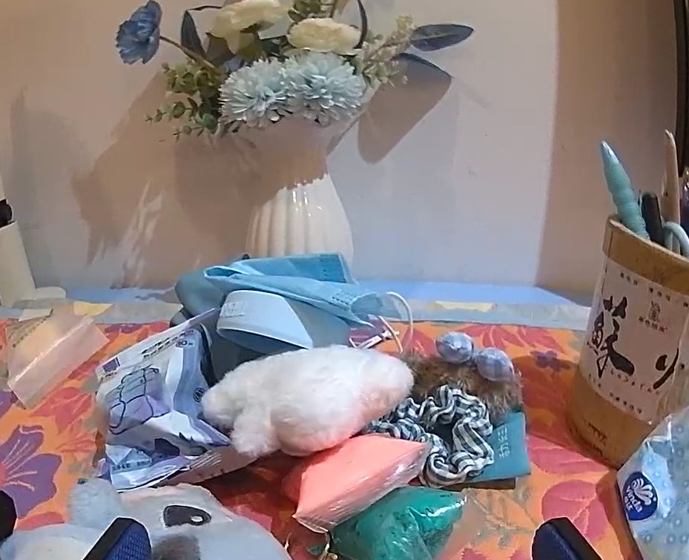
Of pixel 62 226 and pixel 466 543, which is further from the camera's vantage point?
pixel 62 226

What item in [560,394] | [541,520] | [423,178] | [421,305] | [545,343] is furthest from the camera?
[423,178]

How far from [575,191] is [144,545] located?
19.10 inches

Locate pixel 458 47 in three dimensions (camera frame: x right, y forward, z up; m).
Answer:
(0.109, 0.402, 0.236)

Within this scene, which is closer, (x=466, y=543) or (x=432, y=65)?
(x=466, y=543)

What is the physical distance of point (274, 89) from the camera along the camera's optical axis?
1.030 ft

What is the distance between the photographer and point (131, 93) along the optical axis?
440 millimetres

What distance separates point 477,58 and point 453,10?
0.183ft

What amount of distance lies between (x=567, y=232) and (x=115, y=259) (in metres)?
0.517

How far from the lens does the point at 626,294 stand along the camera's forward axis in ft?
0.631

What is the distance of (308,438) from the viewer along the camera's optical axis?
16.0 centimetres

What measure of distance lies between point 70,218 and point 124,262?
0.096 metres

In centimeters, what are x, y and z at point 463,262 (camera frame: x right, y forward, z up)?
(12.6, 47.8, 2.1)

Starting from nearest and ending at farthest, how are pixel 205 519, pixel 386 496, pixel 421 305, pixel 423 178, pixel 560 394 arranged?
pixel 205 519 < pixel 386 496 < pixel 560 394 < pixel 421 305 < pixel 423 178

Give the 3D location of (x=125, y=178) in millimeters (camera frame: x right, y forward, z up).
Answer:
(-244, 474, 128)

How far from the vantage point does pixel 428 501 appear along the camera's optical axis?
141 millimetres

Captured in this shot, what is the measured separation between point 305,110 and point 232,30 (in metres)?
0.099

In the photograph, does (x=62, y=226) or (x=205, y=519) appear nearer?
(x=205, y=519)

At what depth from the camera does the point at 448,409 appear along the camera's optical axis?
0.699ft

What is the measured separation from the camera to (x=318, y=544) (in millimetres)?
166

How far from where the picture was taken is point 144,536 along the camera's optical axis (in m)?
0.089

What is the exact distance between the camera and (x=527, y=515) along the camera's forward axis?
0.584 ft

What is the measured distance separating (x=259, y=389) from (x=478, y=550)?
11.8cm
